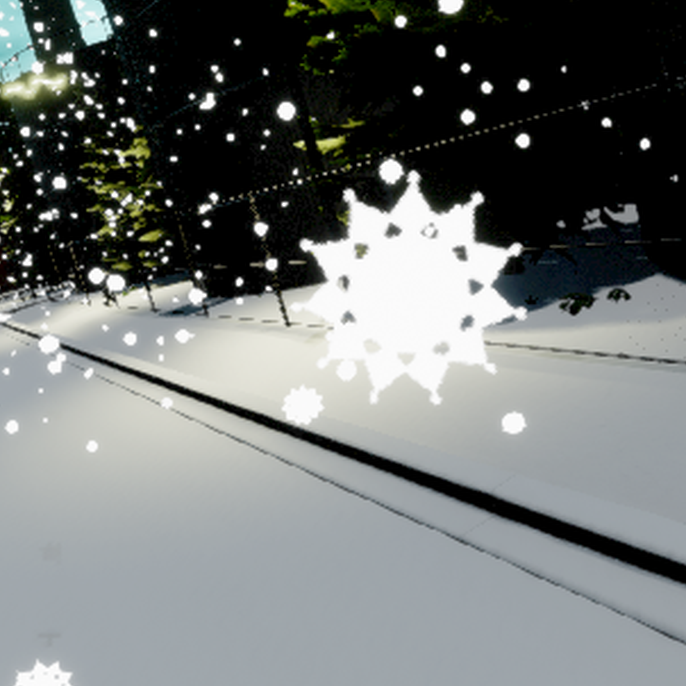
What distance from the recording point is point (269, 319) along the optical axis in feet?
59.6

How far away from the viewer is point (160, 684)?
17.8 ft

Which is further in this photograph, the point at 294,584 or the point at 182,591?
the point at 182,591

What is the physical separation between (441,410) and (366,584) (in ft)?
12.0

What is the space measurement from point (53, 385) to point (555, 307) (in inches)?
487

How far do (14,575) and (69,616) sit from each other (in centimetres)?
157

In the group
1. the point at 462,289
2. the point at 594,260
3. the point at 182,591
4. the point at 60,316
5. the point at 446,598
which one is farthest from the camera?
the point at 60,316

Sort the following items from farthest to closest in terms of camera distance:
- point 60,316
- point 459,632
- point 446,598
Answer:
point 60,316 → point 446,598 → point 459,632

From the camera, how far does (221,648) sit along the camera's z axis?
562 cm

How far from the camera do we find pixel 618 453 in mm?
6837

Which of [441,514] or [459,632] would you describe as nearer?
[459,632]

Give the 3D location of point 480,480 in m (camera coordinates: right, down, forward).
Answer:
(1.22, 1.20, 6.44)

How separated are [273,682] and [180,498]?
3.97 m

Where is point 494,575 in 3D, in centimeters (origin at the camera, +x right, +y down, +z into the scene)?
(115, 176, 556)

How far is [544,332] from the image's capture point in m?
10.8

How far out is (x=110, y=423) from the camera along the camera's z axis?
1301cm

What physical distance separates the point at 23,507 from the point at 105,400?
501 cm

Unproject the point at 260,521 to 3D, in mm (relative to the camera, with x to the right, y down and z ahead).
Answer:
(-841, 1823, 7571)

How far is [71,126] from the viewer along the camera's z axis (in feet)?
126

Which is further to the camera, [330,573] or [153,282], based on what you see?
[153,282]

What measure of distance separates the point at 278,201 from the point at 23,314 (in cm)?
2706

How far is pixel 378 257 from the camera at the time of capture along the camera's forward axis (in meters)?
0.64

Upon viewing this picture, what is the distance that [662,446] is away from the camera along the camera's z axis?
666cm
